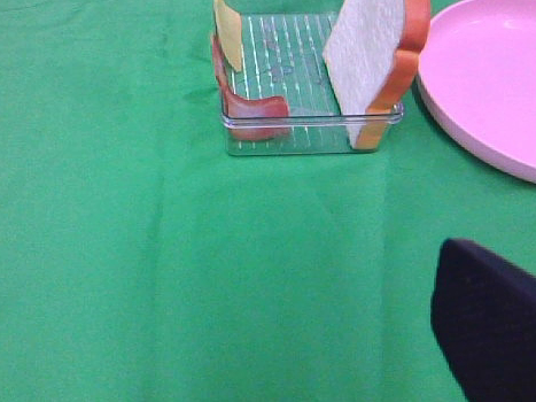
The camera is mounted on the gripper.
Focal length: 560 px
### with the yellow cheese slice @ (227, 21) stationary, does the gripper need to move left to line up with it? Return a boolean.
False

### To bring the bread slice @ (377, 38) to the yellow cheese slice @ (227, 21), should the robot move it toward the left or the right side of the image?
left

